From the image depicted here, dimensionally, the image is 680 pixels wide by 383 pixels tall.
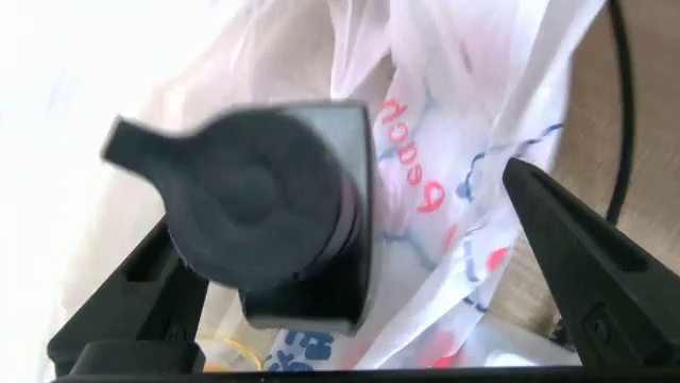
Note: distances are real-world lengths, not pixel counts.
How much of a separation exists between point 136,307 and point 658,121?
0.767ft

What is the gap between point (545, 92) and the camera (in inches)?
4.49

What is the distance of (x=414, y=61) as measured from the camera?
0.517 feet

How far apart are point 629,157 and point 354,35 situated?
0.148 meters

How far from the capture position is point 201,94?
0.218 m

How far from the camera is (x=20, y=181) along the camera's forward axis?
22.5 cm

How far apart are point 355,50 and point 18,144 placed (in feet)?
0.761

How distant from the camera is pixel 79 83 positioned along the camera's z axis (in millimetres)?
233

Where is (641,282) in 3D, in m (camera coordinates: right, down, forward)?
(0.061, 0.018, 0.070)

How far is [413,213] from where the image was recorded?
156 millimetres

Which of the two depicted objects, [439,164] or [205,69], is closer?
[439,164]

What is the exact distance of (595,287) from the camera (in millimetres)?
76

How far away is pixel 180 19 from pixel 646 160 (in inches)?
11.14

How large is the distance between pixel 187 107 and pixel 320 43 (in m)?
0.093

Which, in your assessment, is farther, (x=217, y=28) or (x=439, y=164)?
(x=217, y=28)

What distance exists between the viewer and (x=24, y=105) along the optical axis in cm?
23.6

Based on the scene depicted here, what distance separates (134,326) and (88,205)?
19.1 cm

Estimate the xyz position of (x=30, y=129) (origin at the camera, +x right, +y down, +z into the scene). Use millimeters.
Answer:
(-208, -41, 232)

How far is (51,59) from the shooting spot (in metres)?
0.240

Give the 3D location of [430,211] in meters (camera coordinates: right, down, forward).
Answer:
(0.039, 0.009, 0.152)

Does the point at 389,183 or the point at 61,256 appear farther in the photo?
the point at 61,256
